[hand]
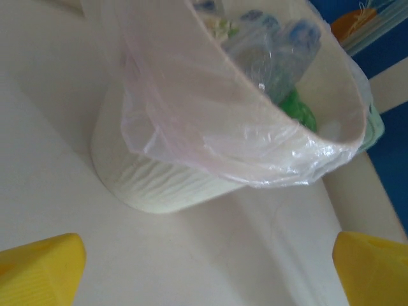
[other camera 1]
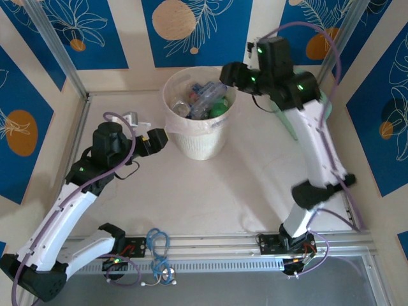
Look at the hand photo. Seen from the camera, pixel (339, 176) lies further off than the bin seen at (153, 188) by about 0.474 m.
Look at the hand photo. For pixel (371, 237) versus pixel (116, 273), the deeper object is pixel (116, 273).
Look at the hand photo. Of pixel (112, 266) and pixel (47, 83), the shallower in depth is pixel (112, 266).
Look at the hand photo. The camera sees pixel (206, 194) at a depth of 0.310 m.
